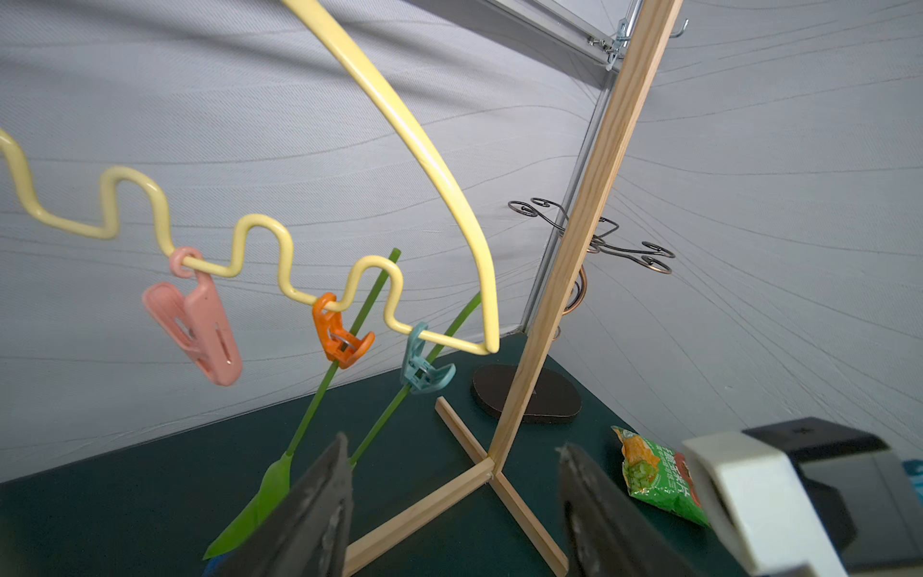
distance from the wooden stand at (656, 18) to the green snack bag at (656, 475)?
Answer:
approx. 540 millimetres
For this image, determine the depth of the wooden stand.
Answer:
approx. 235 millimetres
